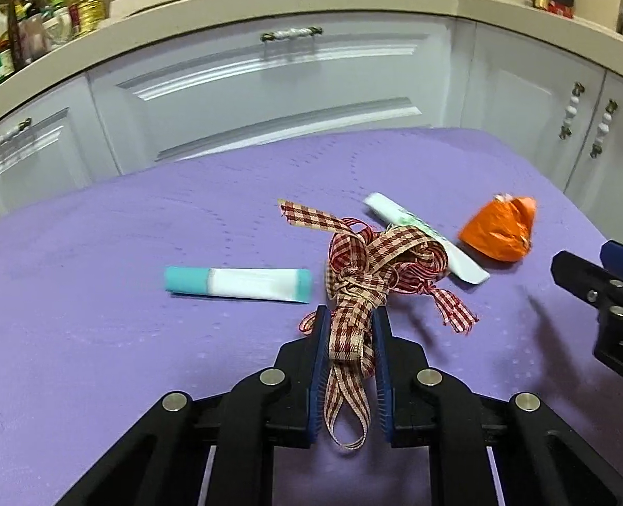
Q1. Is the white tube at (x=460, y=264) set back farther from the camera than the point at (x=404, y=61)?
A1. Nope.

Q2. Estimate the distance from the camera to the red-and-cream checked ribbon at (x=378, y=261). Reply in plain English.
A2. The range from the camera to the red-and-cream checked ribbon at (x=378, y=261) is 0.133 m.

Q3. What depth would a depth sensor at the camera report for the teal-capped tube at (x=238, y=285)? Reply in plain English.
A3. The z-distance from the camera to the teal-capped tube at (x=238, y=285) is 0.184 m.

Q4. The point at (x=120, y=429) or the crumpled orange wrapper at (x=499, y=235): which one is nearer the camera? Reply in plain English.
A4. Depth-wise, of the point at (x=120, y=429) and the crumpled orange wrapper at (x=499, y=235), the nearer is the point at (x=120, y=429).

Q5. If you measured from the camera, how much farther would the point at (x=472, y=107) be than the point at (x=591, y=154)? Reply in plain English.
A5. Along the viewing axis, the point at (x=472, y=107) lies beyond the point at (x=591, y=154) by 0.277 m.

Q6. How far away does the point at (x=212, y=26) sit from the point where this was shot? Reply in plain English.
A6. From the lens, the point at (x=212, y=26) is about 0.444 m away.

